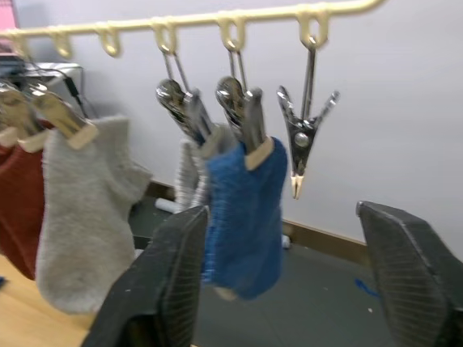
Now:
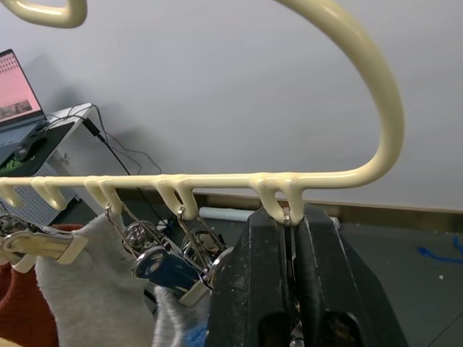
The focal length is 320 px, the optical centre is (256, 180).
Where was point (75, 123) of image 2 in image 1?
[56, 77]
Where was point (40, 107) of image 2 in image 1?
[21, 53]
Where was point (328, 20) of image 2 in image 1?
out of view
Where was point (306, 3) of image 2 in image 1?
out of view
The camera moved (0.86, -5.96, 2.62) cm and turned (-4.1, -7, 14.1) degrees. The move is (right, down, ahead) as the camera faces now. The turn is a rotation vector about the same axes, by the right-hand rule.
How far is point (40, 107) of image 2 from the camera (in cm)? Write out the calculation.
Match in image 1: (21, 53)
Lens distortion: small
Corrected for the turn = (21, 53) rotated by (4.1, 7, -14.1) degrees = (47, 91)
Parallax in y = 91 - 107 = -16 px
Pixels from centre = 91 - 180 = -89 px
Depth = (focal length × move down - pixels from centre × move ahead) / parallax = (320 × (-5.96) - (-89) × 2.62) / (-16) = (-1907.2 - (-233.18)) / (-16) = -1674.02 / (-16) = 104.6 cm
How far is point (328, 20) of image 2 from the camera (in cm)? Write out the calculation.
Match in image 1: out of view, so can't triangulate
Estimated depth ≈ 6.5 cm
